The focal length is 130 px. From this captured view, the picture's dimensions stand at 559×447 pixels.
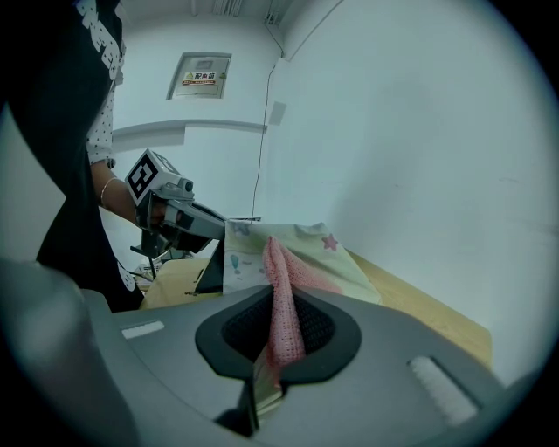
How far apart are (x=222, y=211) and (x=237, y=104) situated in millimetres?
905

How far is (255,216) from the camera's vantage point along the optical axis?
119.8 cm

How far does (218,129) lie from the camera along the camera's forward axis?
87.2 centimetres

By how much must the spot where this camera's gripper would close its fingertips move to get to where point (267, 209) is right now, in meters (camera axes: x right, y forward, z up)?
(-0.126, 1.173, 0.154)

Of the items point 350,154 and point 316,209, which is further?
point 316,209

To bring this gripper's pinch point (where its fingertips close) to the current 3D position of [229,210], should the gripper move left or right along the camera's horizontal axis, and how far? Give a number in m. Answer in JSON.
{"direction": "left", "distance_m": 0.442}

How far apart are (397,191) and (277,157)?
0.924 m

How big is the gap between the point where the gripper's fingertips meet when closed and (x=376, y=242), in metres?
0.402

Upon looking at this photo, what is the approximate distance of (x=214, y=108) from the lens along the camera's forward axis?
77.5 cm

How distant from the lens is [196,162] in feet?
2.912

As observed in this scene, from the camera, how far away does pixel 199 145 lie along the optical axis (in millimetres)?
857

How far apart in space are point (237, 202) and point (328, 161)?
0.822 meters

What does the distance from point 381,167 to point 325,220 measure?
1.055 feet

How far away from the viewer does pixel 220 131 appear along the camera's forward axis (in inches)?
34.70

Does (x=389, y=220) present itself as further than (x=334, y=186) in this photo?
No

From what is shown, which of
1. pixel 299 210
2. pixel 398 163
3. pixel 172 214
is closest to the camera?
pixel 172 214

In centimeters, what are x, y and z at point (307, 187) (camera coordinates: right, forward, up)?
(14.0, 69.6, 17.9)

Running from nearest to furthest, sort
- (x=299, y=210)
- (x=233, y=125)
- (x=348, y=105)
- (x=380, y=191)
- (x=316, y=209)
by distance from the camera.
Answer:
(x=380, y=191), (x=348, y=105), (x=316, y=209), (x=299, y=210), (x=233, y=125)

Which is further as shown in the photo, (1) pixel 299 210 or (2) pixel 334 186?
(1) pixel 299 210

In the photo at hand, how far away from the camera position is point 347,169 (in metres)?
0.453

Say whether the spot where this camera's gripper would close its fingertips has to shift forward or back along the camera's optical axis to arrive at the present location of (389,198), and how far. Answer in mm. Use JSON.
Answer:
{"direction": "forward", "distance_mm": 208}

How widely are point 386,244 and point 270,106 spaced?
3.919ft

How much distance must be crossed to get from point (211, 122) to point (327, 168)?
3.168 feet

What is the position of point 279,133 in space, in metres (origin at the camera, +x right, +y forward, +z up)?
(-0.011, 0.963, 0.713)

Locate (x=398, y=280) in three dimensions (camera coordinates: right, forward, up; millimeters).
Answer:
(331, 278, -171)

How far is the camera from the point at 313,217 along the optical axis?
667mm

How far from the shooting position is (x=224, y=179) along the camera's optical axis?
3.296 feet
